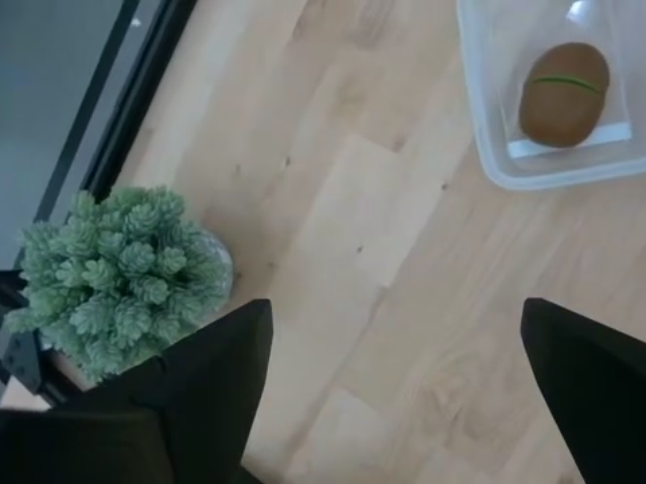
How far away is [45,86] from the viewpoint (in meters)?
1.790

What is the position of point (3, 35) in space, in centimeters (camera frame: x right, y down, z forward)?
(-129.4, -84.1, 188.8)

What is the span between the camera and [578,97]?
0.253m

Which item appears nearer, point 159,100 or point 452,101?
point 452,101

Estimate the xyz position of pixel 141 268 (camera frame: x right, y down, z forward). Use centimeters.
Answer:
(-11.8, 1.7, 29.7)

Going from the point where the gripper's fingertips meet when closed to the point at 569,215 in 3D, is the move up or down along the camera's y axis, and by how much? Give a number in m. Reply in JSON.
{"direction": "up", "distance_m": 0.039}

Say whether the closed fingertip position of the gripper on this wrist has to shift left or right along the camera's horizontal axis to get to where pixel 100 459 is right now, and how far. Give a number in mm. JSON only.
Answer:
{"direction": "left", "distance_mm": 44}

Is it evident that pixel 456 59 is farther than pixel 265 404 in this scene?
No

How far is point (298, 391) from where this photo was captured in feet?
1.236

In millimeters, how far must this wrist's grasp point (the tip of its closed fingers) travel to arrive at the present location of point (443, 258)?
235

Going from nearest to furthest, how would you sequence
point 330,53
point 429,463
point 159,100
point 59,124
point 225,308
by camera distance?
1. point 429,463
2. point 330,53
3. point 225,308
4. point 159,100
5. point 59,124

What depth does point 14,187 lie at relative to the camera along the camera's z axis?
1847 mm

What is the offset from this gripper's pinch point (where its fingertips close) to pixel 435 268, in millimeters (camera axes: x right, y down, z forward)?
(68, 0, 225)

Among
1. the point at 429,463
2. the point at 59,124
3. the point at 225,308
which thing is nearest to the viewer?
the point at 429,463

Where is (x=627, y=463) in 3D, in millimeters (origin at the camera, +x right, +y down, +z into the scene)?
(50, 36, 66)

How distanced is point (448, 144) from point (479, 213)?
5.9 centimetres

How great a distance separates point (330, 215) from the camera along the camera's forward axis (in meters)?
0.370

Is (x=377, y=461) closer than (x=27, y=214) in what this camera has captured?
Yes

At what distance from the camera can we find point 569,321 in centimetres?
8.5

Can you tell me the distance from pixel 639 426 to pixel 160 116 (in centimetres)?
46.1

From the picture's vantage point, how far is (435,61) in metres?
0.339

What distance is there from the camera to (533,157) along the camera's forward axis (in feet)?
1.007

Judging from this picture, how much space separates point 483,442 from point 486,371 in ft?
0.177

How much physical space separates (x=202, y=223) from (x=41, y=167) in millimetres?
1706

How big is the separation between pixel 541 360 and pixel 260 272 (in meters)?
0.319

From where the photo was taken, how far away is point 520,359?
0.307 metres

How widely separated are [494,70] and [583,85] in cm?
8.1
